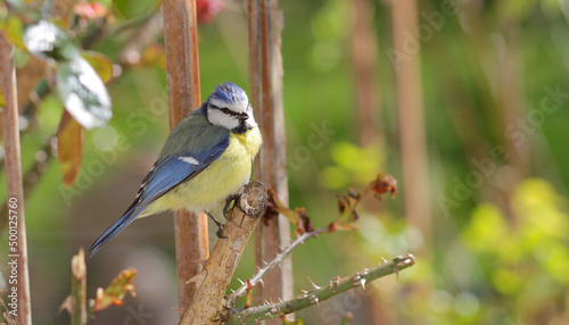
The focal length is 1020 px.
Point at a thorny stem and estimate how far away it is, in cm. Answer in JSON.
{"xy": [321, 292], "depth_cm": 44.8}
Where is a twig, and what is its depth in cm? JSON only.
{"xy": [273, 264], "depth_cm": 47.3}
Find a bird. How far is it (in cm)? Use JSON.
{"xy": [199, 161], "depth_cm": 59.6}
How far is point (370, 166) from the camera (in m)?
0.784
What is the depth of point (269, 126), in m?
0.556
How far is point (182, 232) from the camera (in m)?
0.494
